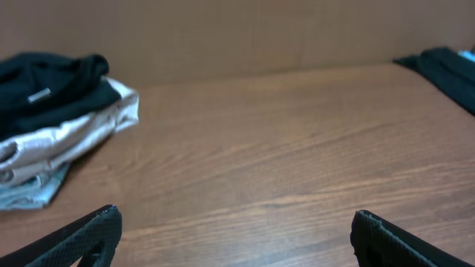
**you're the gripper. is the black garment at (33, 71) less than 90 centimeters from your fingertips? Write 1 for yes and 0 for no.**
1

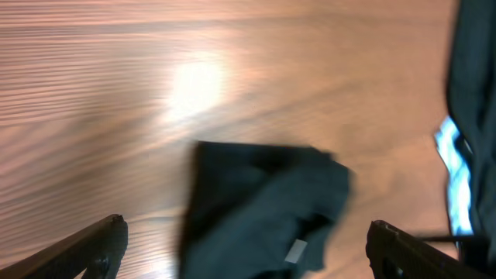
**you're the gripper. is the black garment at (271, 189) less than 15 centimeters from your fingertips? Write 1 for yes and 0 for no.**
0

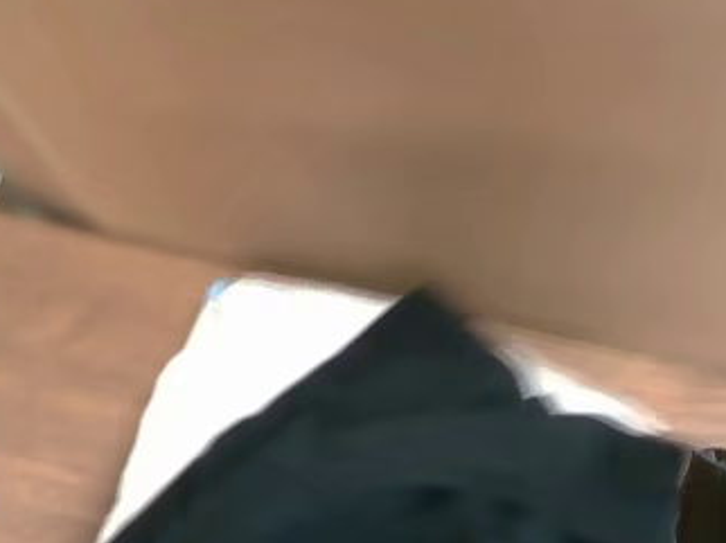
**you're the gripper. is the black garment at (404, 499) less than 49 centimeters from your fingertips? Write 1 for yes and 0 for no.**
1

